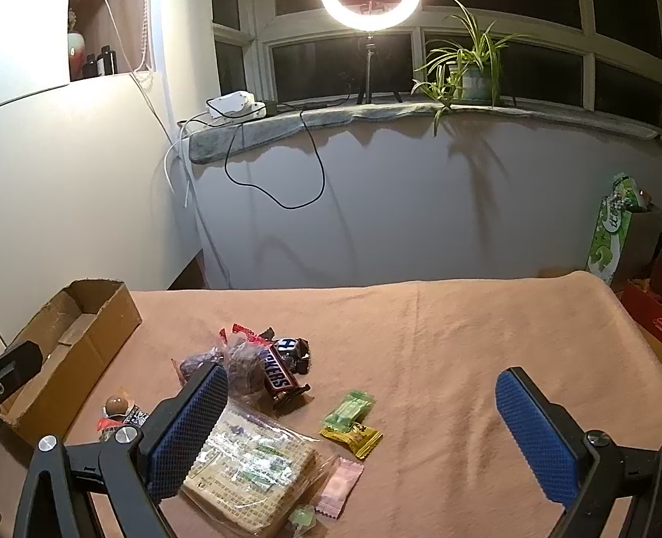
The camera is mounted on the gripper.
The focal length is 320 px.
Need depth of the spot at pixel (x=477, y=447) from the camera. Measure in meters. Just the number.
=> 0.20
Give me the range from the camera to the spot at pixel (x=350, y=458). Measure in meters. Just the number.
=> 0.22
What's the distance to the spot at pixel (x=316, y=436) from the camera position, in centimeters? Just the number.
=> 24
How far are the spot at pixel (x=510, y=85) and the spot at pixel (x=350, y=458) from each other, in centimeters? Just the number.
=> 159
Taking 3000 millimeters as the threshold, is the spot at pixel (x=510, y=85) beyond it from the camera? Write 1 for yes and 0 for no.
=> 0
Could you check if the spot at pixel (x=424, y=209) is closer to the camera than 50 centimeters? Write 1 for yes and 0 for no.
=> 0
